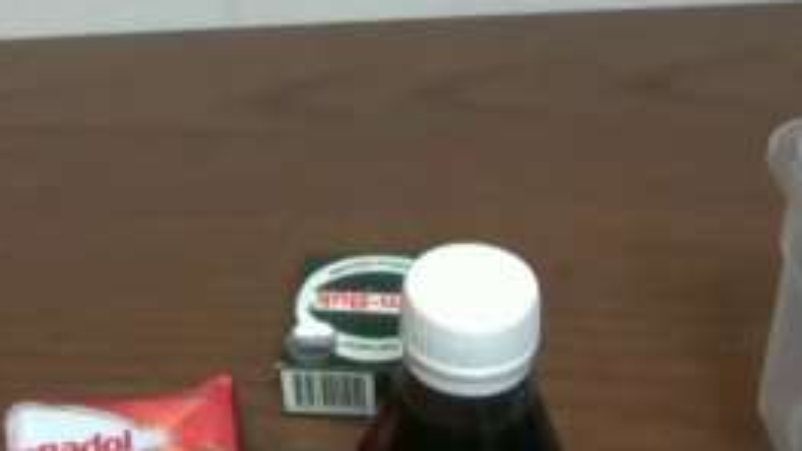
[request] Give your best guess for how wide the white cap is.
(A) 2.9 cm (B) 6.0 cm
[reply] (A)
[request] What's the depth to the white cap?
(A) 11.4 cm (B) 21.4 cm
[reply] (B)
